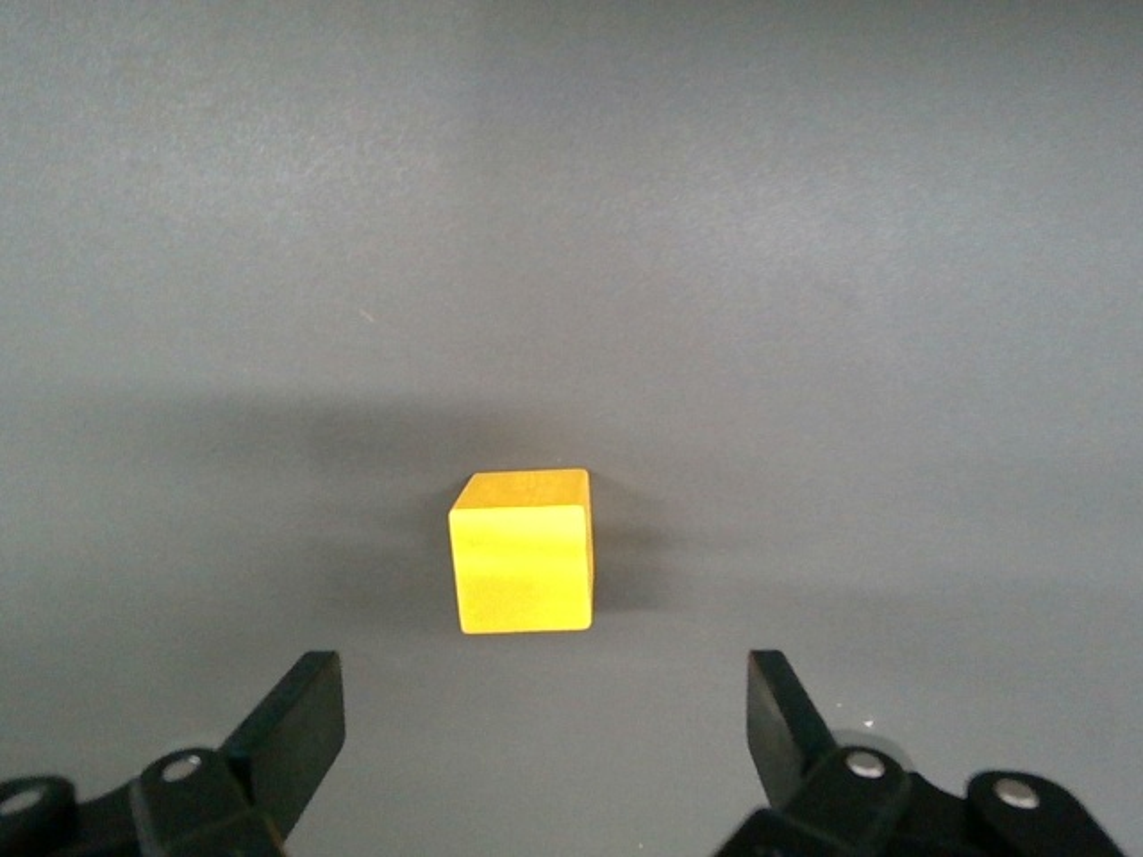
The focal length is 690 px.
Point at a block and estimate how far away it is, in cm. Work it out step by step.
Pixel: (522, 522)
Edge pixels: (452, 555), (591, 548)
Span in the image = sqrt((591 - 452)^2 + (555 - 548)^2) = 139 px
True span ≈ 5.1 cm
Distance = focal length * true span / span in the image = 690 * 5.1 / 139 = 25.3 cm
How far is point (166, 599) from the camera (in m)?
0.316
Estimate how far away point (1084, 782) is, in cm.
32.5
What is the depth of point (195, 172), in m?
0.275
